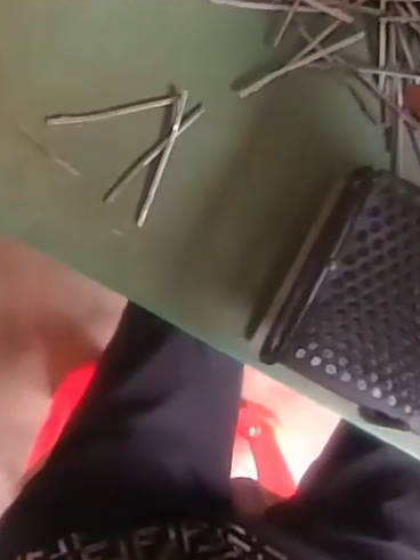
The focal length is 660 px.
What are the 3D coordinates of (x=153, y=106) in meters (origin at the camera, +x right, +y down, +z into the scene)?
(-0.043, -0.131, 0.502)

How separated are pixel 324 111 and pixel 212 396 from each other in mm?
258

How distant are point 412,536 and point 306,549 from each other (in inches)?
3.83

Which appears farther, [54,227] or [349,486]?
[349,486]

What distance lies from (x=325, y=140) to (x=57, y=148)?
20.6 cm

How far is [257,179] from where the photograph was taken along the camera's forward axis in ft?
1.69

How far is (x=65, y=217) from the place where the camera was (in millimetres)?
504

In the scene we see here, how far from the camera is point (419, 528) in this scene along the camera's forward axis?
59.5 centimetres

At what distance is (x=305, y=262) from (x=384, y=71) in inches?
6.45

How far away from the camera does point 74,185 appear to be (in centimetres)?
50.6

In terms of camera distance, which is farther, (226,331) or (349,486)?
(349,486)

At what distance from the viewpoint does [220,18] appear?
507 mm

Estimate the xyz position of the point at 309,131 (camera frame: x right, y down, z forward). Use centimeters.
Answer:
(7.6, -11.4, 51.7)

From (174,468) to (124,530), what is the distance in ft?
0.25

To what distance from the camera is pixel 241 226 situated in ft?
1.68

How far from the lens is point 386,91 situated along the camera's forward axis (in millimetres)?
520

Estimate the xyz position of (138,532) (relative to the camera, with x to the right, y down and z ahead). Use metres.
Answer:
(-0.055, 0.196, 0.505)

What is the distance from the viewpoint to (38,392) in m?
1.09

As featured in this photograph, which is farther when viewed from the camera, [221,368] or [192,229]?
[221,368]

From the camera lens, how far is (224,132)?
50.8 cm

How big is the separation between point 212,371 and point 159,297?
4.52 inches
